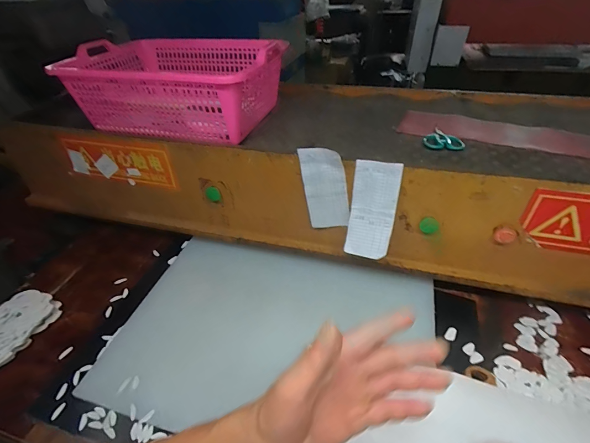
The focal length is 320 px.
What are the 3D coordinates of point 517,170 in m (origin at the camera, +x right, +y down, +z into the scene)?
(0.461, -0.105, 0.666)

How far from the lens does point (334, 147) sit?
2.587 ft

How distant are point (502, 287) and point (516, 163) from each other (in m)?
0.277

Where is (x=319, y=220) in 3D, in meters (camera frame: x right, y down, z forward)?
(0.059, -0.002, 0.778)

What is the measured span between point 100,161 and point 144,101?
0.230m

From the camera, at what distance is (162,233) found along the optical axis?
1001 mm

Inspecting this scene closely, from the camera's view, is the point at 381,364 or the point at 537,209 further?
the point at 537,209

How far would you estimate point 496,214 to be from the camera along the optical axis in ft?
2.140

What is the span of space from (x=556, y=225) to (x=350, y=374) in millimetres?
603

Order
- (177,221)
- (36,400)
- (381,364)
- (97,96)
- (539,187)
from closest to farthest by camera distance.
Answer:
(381,364)
(539,187)
(36,400)
(97,96)
(177,221)

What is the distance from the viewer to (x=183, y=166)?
815 mm

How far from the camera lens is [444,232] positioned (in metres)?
0.716

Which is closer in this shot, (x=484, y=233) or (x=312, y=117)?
(x=484, y=233)

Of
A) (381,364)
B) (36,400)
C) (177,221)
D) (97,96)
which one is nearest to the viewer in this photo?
(381,364)

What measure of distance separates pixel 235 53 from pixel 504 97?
0.786 metres

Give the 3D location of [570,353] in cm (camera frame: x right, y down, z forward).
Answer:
(59.9, 28.7, 70.0)

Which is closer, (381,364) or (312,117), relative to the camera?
(381,364)

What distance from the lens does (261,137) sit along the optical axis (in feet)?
2.609

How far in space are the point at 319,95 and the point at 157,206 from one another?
0.599 metres

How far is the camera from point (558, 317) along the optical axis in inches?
30.18

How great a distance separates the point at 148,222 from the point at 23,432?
55.8 centimetres

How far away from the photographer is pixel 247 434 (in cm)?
26.6

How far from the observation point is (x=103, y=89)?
0.784m
